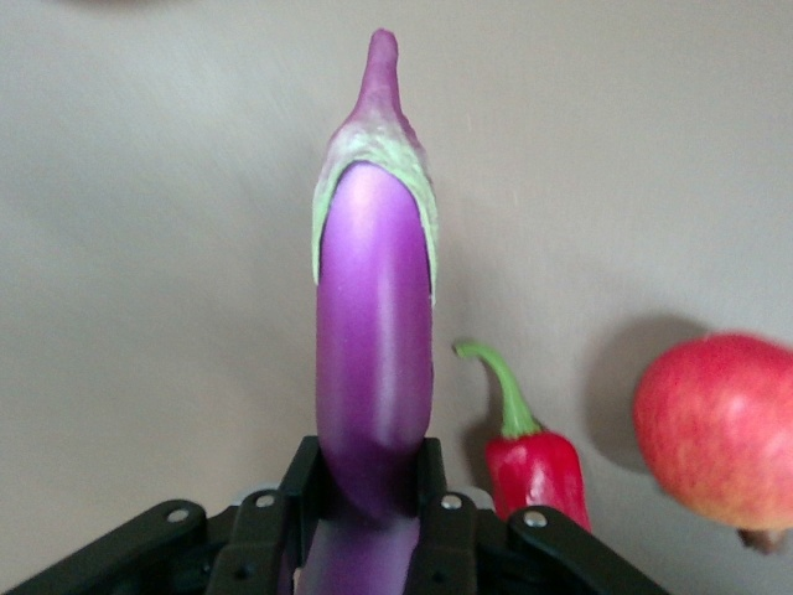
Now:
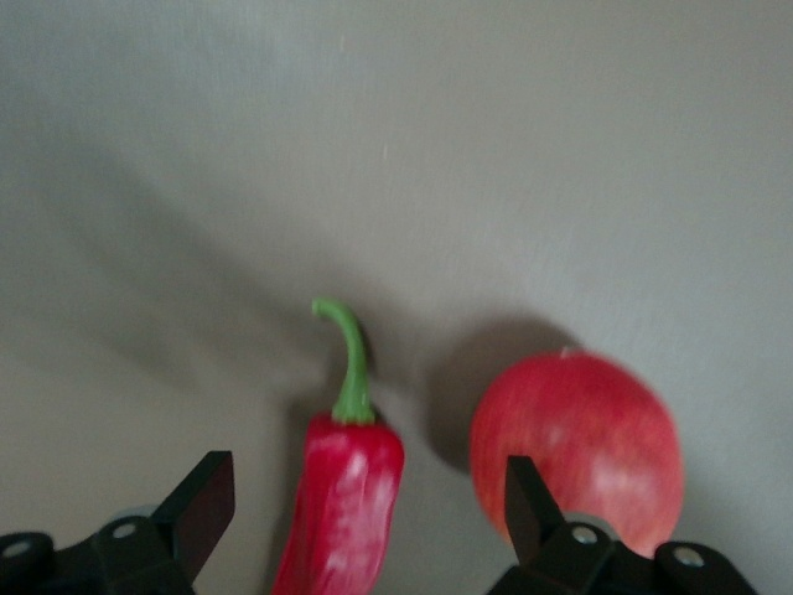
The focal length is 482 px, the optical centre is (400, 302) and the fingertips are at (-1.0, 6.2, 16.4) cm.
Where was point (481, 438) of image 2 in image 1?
[650, 417]
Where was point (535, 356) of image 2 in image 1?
[681, 342]
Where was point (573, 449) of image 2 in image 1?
[745, 406]
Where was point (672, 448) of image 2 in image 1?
out of view
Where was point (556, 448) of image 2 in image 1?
[729, 408]
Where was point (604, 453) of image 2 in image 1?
[776, 404]
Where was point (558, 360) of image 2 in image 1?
[705, 340]
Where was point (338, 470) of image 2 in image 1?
[526, 474]
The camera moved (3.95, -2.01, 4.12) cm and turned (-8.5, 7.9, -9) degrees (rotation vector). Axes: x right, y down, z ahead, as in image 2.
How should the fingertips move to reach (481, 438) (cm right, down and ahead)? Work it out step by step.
Same point in image 1: (650, 417)
Lens distortion: small
Corrected for the turn = (650, 417) rotated by (8.5, -7.9, 9) degrees = (552, 369)
Shift in x = 552 - 481 = 71 px
Pixels from centre = 552 - 400 = 152 px
Depth = (focal length * move right - pixels from centre * move ahead) / shift = (482 * 3.95 - 152 * 4.12) / 71 = (1903.9 - 626.24) / 71 = 1277.66 / 71 = 18.0 cm
Right of the camera = (x - centre x) * depth / focal length = (481 - 400) * 18.0 / 482 = 3.0 cm
Down from the camera = (y - centre y) * depth / focal length = (438 - 302) * 18.0 / 482 = 5.1 cm
From the fingertips = (right, down, depth) - fingertips = (3.0, 5.1, 18.0) - (-1.0, 6.2, 16.4) = (4.0, -1.1, 1.6) cm
Between the fingers? no
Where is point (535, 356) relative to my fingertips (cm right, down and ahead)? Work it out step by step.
Same point in image 1: (681, 342)
Lens distortion: small
Corrected for the turn = (681, 342) rotated by (8.5, -7.9, 9) degrees = (593, 306)
Shift in x = 593 - 535 = 58 px
Pixels from centre = 593 - 400 = 193 px
Depth = (focal length * move right - pixels from centre * move ahead) / shift = (482 * 3.95 - 193 * 4.12) / 58 = (1903.9 - 795.16) / 58 = 1108.74 / 58 = 19.1 cm
Right of the camera = (x - centre x) * depth / focal length = (535 - 400) * 19.1 / 482 = 5.3 cm
Down from the camera = (y - centre y) * depth / focal length = (356 - 302) * 19.1 / 482 = 2.1 cm
From the fingertips = (right, down, depth) - fingertips = (5.3, 2.1, 19.1) - (-1.0, 6.2, 16.4) = (6.3, -4.1, 2.7) cm
Between the fingers? no
